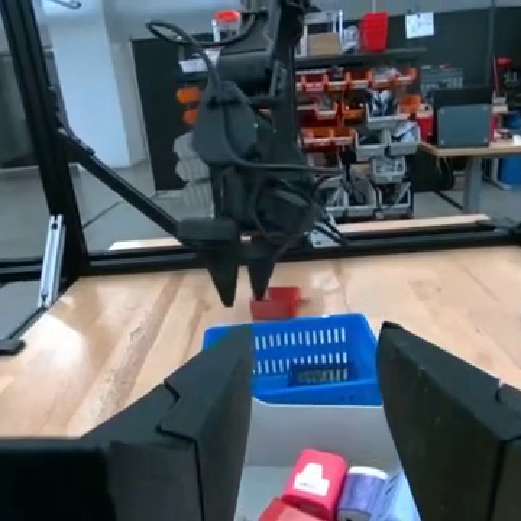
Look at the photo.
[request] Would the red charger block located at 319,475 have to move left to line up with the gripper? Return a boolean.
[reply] true
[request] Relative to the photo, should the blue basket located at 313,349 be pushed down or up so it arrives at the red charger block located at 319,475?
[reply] down
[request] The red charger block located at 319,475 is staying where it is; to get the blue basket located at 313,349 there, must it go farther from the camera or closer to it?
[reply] closer
